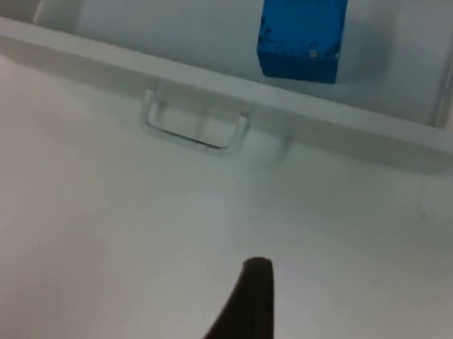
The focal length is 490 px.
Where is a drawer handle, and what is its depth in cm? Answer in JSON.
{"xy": [182, 140], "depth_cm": 35.3}
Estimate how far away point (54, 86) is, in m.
0.373
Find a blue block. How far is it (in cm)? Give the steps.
Position in the image: (304, 12)
Edges: (261, 22), (342, 33)
Size in pixels = √((342 − 261)² + (33 − 22)²) = 82 px
Real size ≈ 5.0 cm
Distance from the camera = focal length × real size / size in pixels = 490 × 5.0 / 82 = 29.9 cm
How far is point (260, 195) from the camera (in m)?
0.338
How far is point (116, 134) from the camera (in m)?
0.360
